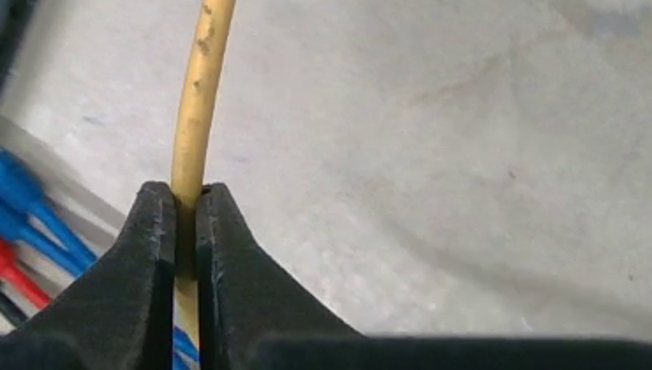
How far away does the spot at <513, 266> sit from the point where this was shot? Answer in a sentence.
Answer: The spot at <513, 266> lies at roughly 24.7 cm from the camera.
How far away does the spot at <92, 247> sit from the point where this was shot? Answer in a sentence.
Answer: The spot at <92, 247> lies at roughly 27.4 cm from the camera.
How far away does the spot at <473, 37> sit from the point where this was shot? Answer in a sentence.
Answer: The spot at <473, 37> lies at roughly 23.3 cm from the camera.
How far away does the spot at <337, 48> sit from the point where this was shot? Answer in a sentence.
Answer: The spot at <337, 48> lies at roughly 24.1 cm from the camera.
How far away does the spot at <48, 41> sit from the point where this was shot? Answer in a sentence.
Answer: The spot at <48, 41> lies at roughly 25.8 cm from the camera.
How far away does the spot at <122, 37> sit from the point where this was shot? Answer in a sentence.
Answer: The spot at <122, 37> lies at roughly 25.3 cm from the camera.
